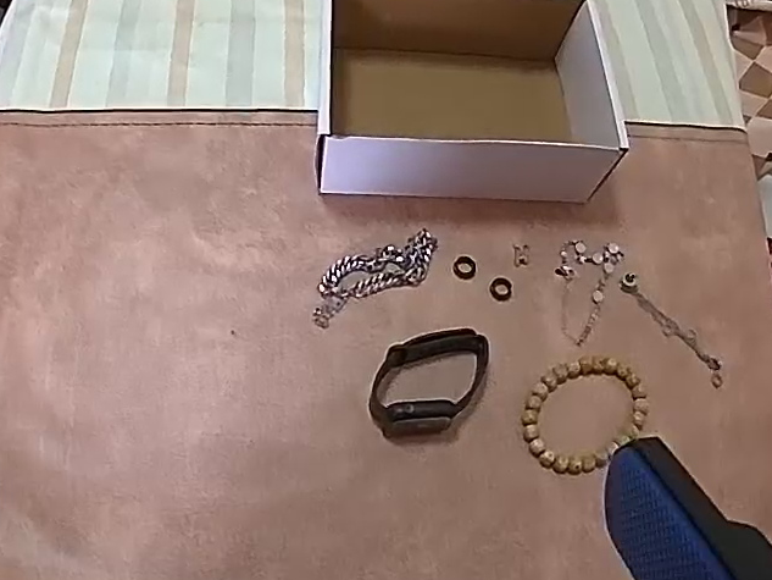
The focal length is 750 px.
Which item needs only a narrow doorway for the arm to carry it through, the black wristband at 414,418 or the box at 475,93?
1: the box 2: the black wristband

2: the black wristband

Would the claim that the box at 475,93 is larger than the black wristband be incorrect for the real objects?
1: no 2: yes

1: no

